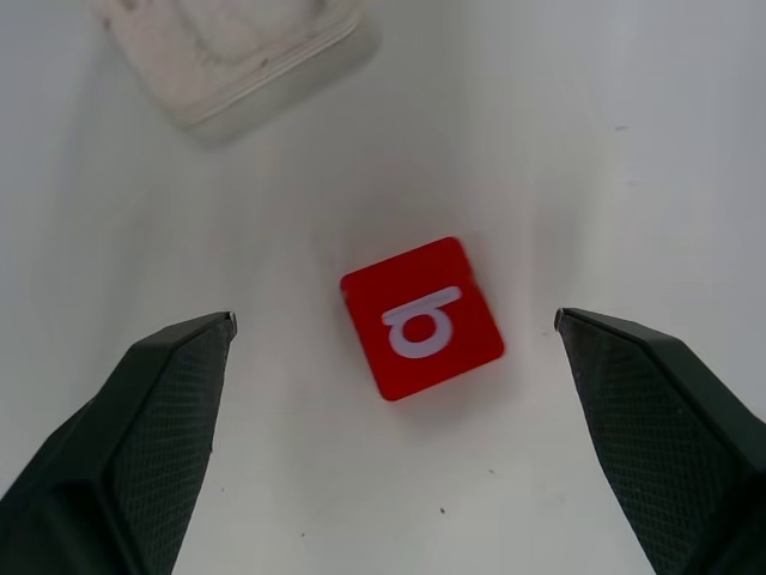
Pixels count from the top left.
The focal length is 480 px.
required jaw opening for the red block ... 1.2 inches.
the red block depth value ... 4.4 inches.
